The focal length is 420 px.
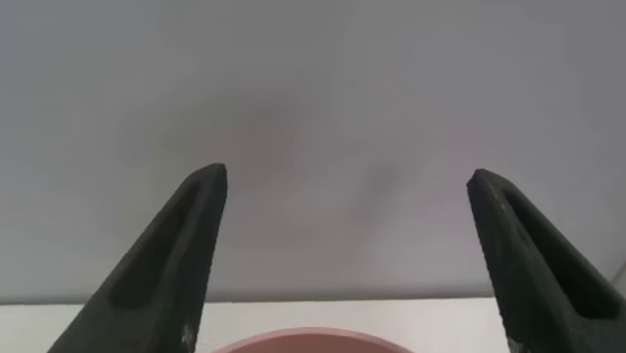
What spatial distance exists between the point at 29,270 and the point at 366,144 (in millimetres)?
208

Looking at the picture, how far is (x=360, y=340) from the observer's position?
16.3 centimetres

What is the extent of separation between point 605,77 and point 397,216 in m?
0.102

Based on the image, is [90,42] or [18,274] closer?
[90,42]

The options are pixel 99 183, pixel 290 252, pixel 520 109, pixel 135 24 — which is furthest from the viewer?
pixel 290 252

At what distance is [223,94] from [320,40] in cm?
4.2

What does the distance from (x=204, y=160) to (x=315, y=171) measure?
0.162 ft

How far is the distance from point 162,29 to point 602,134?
17.9 cm

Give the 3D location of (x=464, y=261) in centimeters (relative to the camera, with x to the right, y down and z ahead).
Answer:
(8.6, 4.8, 23.5)

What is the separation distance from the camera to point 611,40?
0.491ft

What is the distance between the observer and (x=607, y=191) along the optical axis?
0.656 feet

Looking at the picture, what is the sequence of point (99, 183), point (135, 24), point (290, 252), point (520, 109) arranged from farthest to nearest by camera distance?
point (290, 252), point (99, 183), point (520, 109), point (135, 24)

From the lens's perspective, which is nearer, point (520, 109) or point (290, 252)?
point (520, 109)

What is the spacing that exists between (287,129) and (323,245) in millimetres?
78

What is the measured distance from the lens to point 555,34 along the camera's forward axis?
0.148m

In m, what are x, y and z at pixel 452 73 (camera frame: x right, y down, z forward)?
(0.052, -0.038, 0.158)

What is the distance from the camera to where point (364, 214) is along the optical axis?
20.9 centimetres

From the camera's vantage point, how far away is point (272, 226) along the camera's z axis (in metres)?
0.215

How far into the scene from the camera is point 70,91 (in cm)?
16.1

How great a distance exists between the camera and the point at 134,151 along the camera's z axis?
0.595 feet

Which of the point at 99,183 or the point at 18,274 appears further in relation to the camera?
the point at 18,274

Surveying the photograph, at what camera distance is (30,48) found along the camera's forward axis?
0.491 ft

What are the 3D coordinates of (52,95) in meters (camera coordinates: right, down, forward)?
(-0.100, -0.031, 0.162)
